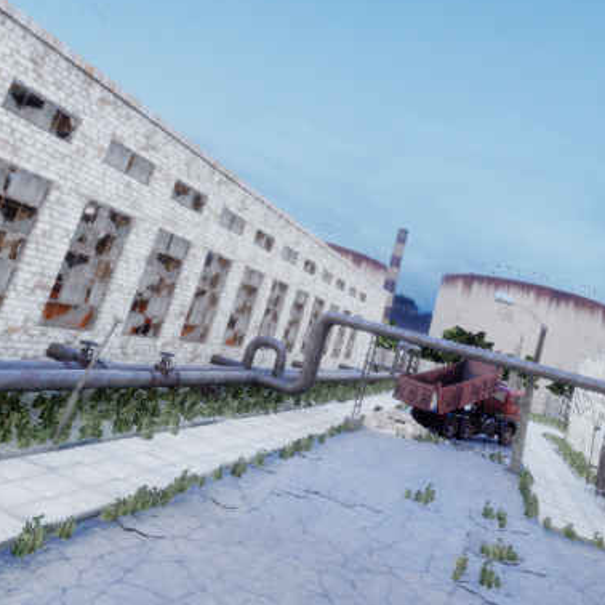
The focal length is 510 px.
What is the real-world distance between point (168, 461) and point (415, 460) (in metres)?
12.1

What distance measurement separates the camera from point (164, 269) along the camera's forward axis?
183 ft

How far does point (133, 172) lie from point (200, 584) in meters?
31.6

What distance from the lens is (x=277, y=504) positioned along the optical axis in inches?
546

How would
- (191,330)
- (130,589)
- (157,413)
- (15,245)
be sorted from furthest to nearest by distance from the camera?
1. (15,245)
2. (191,330)
3. (157,413)
4. (130,589)

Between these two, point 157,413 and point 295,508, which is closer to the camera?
point 295,508

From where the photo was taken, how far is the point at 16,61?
16.6 metres

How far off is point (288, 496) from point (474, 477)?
11507 mm

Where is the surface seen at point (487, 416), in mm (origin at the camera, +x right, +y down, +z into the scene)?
(12587, 7549, 34827)

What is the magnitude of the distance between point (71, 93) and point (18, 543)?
15.2m

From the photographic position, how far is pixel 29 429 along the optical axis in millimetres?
14022

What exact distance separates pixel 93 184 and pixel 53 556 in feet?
49.3

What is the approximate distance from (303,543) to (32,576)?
17.2 feet

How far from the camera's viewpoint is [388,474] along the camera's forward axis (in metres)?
19.6

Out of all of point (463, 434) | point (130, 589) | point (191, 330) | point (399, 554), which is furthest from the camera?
point (191, 330)

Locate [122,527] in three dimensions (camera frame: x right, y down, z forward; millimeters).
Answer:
(-3183, 3982, 10657)

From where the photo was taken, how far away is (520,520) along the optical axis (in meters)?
17.8

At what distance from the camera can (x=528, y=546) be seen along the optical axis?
1534 centimetres

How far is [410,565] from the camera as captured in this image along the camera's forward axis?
12092 millimetres

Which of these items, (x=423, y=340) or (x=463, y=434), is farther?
(x=463, y=434)

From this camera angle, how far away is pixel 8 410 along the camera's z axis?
51.5 feet

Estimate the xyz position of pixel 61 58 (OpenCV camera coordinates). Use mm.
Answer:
(-8332, -8580, 17918)

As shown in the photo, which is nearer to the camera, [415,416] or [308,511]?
[308,511]
